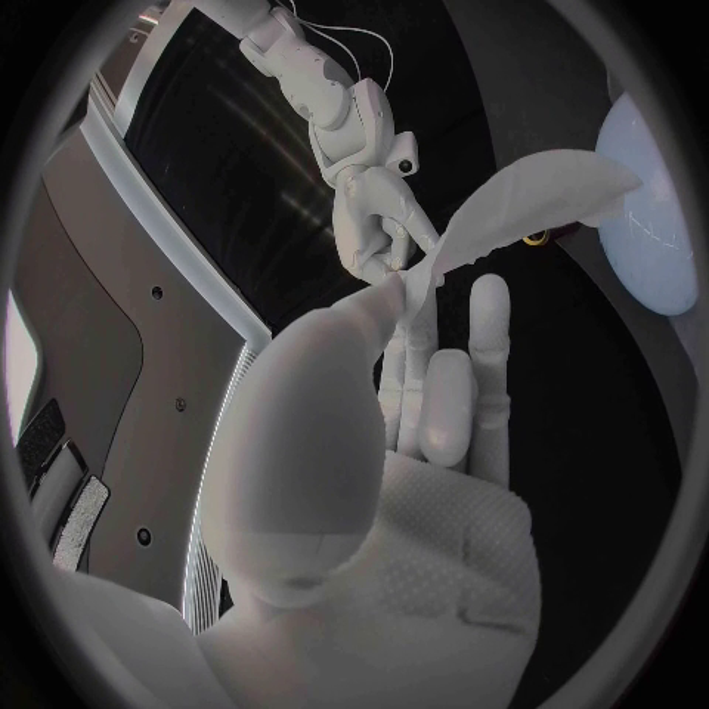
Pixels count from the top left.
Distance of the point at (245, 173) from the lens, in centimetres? About 83.3 centimetres.
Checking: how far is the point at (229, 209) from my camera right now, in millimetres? About 946 millimetres.
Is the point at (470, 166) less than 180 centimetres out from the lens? Yep.
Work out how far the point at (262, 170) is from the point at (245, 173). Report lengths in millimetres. About 100 millimetres.
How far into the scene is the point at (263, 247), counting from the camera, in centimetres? About 113.5 centimetres.
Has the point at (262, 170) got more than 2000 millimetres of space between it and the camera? Nope.
